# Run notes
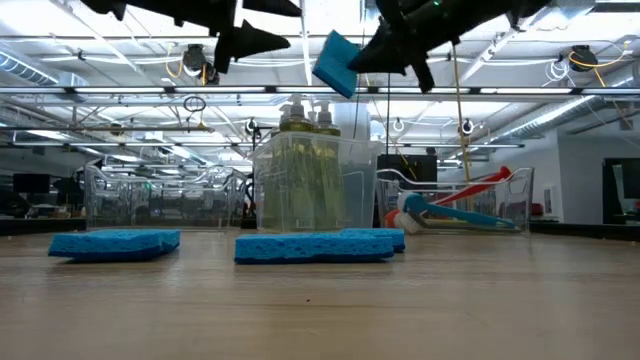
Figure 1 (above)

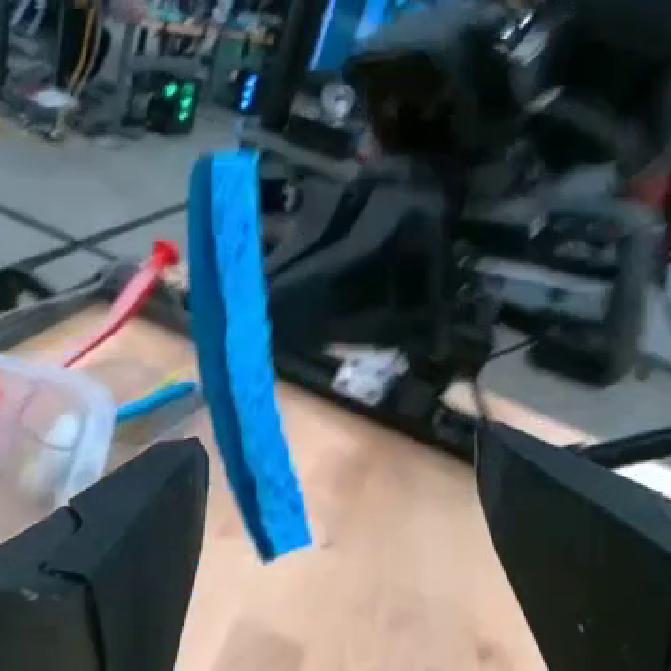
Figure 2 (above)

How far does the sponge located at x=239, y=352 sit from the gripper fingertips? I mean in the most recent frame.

4.8 centimeters

